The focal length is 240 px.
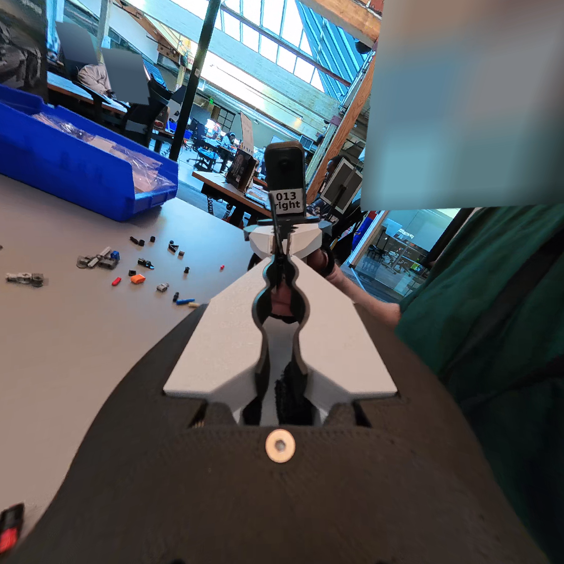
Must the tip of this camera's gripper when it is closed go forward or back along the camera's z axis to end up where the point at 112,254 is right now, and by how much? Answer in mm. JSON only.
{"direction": "forward", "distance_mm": 148}

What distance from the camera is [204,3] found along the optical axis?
442.4 cm

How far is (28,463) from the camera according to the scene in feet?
0.427

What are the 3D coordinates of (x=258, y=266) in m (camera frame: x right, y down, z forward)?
(-0.012, -0.008, 0.120)

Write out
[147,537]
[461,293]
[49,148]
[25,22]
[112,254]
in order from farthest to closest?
[25,22] → [49,148] → [112,254] → [461,293] → [147,537]

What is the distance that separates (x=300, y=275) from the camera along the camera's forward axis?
111mm

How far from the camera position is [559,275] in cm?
17.6

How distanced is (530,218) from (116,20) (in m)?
8.040

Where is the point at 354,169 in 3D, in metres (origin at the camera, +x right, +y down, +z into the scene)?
(0.524, -0.811, 1.704)

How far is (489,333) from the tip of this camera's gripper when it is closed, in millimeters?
188

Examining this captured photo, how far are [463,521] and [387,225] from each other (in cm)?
483.5

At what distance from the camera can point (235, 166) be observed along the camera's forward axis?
1.897 m

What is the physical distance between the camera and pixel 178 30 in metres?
4.727

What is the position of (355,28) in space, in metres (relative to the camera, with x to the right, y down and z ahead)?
(0.972, -3.343, 3.125)

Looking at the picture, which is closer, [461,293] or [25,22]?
[461,293]

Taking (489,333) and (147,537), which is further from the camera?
(489,333)

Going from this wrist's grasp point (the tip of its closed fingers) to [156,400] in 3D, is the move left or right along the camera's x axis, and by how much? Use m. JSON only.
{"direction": "left", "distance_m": 0.033}

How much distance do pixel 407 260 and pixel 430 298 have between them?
4578 mm

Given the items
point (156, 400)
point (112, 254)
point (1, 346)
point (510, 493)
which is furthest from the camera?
point (112, 254)

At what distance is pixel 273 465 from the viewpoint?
1.83 inches

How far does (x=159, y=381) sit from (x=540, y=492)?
21.2cm

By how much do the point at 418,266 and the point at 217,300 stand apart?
15.934 feet

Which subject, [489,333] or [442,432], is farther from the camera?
[489,333]

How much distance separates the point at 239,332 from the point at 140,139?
285.5 cm

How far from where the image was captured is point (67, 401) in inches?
6.34

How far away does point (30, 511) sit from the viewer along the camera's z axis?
0.117m

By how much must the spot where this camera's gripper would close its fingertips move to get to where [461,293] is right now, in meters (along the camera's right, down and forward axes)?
(0.178, 0.027, 0.083)
